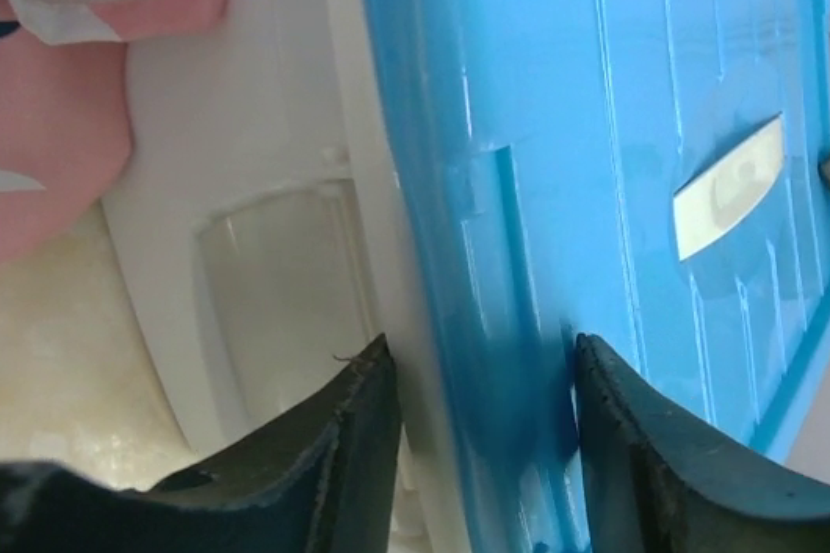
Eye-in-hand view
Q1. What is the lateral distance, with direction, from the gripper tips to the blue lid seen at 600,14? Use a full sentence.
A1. The side-to-side move that centers the gripper on the blue lid seen at 600,14 is 2.6 cm to the right.

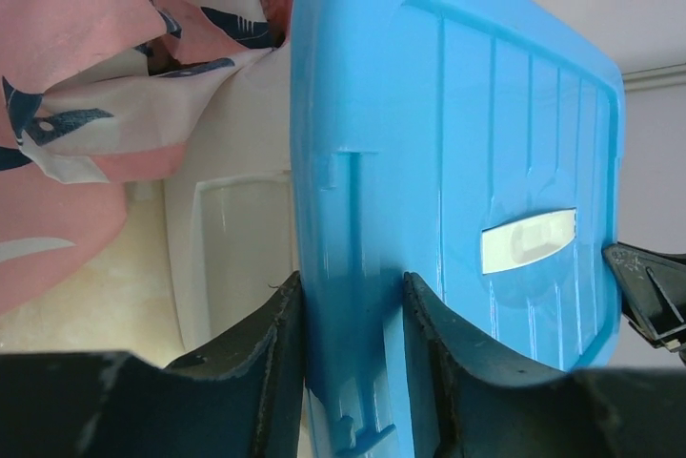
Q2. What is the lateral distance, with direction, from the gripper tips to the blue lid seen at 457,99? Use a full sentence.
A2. The side-to-side move that centers the gripper on the blue lid seen at 457,99 is 4.0 cm to the right.

